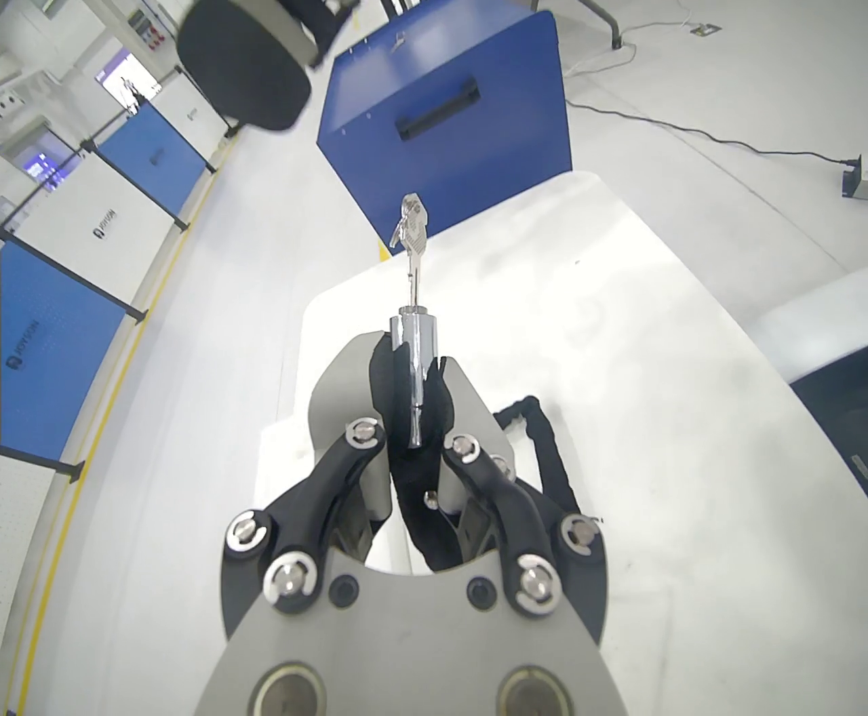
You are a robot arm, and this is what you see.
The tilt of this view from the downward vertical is 39°.
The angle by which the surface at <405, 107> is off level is 80°.
